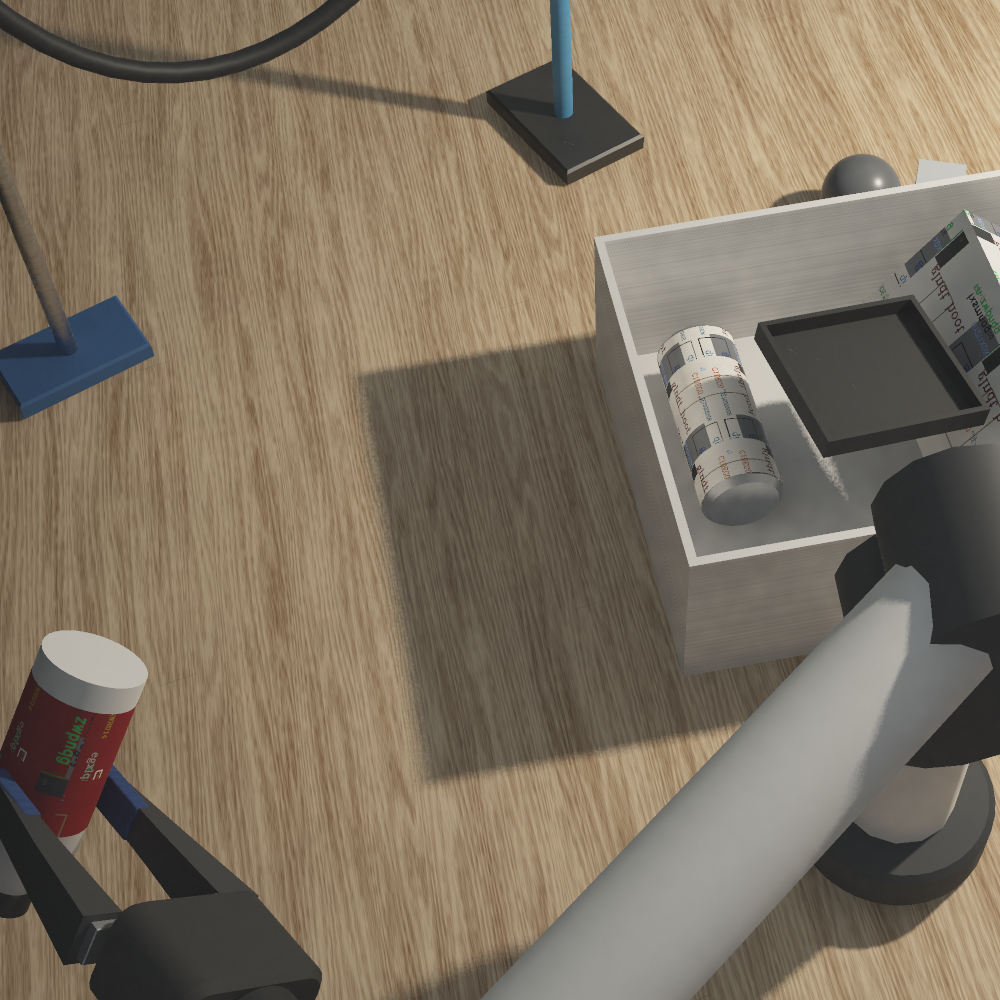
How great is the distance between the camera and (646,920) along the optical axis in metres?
0.720

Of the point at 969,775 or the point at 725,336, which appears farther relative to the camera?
the point at 725,336

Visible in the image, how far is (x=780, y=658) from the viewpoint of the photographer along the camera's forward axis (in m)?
1.069

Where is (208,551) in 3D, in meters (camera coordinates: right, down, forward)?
(-0.190, 0.034, 1.141)

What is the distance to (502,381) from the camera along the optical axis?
1212 mm

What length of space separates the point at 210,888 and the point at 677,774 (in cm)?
30.4

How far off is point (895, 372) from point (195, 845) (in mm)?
513

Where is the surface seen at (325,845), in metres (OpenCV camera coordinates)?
(-0.101, 0.200, 1.014)

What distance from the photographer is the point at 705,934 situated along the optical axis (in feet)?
2.375

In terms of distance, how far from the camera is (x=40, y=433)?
120.8 centimetres

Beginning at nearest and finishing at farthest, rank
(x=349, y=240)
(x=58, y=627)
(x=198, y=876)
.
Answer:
(x=198, y=876), (x=58, y=627), (x=349, y=240)

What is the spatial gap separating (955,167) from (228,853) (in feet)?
2.310

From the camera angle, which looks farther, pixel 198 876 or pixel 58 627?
pixel 58 627

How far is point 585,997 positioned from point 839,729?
156 mm

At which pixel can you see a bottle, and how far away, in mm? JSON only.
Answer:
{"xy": [67, 737], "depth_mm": 862}

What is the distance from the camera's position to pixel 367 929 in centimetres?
98.2

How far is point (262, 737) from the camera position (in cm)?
105.8

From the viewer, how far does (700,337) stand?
115.2 cm
